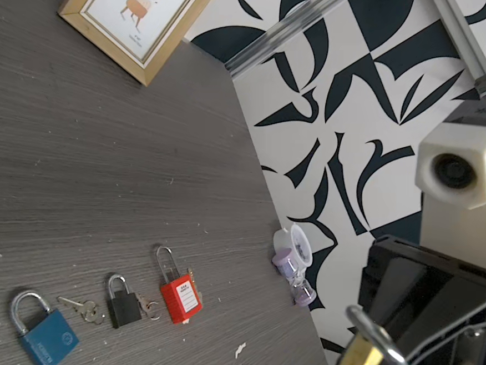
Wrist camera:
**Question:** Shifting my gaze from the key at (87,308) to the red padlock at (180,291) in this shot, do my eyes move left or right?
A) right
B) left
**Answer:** A) right

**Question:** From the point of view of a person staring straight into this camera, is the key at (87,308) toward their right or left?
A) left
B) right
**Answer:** B) right

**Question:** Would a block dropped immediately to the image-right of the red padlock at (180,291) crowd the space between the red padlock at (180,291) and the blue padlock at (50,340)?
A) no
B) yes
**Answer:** A) no

